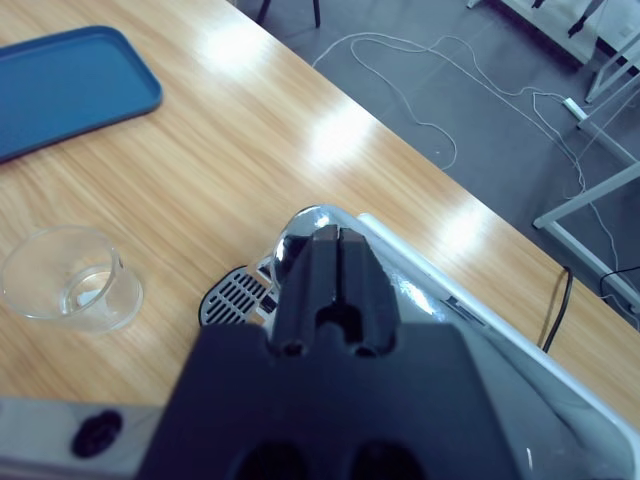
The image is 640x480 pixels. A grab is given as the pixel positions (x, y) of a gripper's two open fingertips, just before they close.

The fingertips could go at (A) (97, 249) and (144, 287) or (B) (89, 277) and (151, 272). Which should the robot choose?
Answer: B

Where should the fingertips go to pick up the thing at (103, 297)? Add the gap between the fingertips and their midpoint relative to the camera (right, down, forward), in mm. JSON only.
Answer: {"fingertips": [[78, 277], [146, 304]], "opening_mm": 57, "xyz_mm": [-174, 30, 238]}

